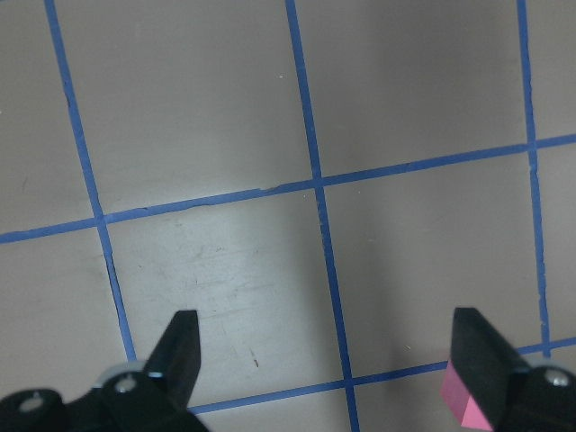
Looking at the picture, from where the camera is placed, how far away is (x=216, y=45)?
0.433m

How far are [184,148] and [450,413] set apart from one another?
43.9 centimetres

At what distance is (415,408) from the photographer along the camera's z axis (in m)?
0.504

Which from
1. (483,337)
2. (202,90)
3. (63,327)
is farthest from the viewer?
(63,327)

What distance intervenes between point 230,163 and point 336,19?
7.29 inches

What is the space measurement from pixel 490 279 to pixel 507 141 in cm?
15.6

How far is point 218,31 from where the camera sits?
431 millimetres

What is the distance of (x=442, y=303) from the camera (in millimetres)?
485

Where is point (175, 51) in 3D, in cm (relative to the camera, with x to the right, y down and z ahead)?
(-12.3, -16.8, 43.2)

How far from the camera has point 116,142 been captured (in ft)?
1.454

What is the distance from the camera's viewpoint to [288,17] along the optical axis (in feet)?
1.419

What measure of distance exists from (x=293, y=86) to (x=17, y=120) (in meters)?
0.289

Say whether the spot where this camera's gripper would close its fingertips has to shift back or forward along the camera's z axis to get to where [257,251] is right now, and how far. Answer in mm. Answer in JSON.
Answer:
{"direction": "forward", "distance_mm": 308}

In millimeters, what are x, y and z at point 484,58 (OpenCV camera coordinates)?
(201, -167, 446)

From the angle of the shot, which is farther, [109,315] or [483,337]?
[109,315]

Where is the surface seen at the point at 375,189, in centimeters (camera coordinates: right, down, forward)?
(8.8, -2.8, 46.3)

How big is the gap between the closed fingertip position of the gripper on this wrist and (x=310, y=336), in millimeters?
341

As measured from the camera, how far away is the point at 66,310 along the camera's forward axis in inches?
18.39

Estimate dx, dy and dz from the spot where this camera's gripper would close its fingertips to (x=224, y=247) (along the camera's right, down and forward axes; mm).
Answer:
(-90, -3, 306)

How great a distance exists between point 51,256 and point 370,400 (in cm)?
39.8

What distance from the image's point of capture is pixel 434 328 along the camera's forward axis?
0.489 meters

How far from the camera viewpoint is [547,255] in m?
0.482

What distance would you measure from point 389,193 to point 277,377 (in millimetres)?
249

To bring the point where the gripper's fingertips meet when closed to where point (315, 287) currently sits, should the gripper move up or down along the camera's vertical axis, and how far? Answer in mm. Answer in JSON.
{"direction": "down", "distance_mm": 44}

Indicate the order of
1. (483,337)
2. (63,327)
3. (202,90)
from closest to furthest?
(483,337), (202,90), (63,327)

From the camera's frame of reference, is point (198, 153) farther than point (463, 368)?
Yes
